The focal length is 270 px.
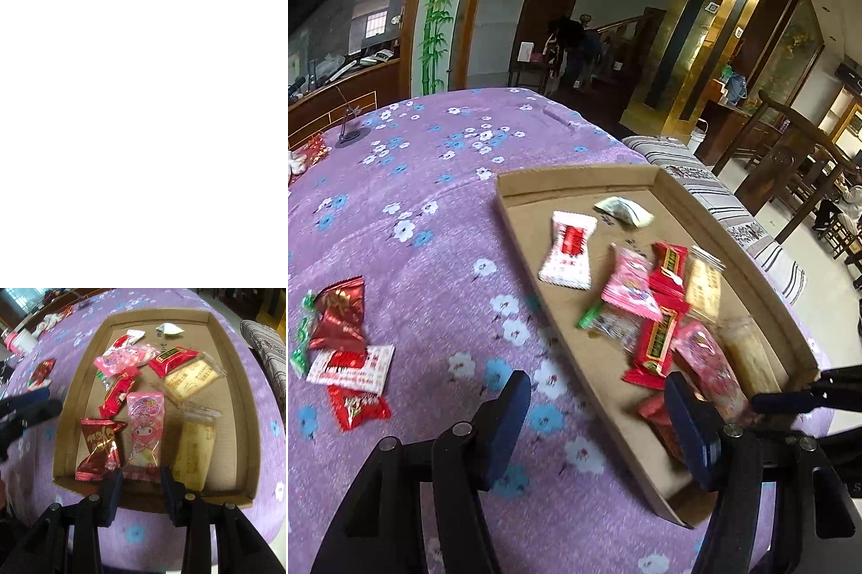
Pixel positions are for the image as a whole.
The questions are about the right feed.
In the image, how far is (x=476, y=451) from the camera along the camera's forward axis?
6.7cm

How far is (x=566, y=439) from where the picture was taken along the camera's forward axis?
15.1cm

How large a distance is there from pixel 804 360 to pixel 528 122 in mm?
524

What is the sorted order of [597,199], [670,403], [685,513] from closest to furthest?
1. [670,403]
2. [685,513]
3. [597,199]

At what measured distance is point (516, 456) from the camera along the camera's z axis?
0.14 m

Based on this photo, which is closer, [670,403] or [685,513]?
[670,403]

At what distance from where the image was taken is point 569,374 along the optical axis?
7.00 inches

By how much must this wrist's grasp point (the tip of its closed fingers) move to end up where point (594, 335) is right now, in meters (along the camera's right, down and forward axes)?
(0.004, -0.008, 0.066)

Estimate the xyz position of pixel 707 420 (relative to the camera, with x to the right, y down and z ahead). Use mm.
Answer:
(45, 46, 77)

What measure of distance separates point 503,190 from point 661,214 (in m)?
0.18

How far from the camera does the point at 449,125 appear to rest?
0.37 m

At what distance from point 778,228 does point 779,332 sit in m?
2.65

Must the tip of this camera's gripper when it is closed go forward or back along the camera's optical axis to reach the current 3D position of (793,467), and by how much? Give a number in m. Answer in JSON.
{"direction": "back", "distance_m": 0.081}

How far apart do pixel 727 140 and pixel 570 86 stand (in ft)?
6.22

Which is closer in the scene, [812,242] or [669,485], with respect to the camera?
[669,485]

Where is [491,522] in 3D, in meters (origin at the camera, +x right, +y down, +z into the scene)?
(-0.053, 0.136, 0.109)

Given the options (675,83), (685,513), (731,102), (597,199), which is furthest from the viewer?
(731,102)

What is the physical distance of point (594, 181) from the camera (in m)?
0.28

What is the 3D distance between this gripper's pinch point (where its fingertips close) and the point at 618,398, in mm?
55

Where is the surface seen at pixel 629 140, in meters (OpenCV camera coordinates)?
(0.180, -0.518, 0.836)

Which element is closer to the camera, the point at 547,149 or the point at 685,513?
the point at 685,513

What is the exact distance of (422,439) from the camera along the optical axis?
13.1 cm

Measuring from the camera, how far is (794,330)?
0.20 m

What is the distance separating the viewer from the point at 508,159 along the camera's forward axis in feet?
1.06

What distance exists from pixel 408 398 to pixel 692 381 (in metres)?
0.20

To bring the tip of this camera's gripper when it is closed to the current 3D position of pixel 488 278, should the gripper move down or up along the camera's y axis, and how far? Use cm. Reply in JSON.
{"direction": "up", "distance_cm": 5.1}

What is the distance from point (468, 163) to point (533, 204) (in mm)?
126
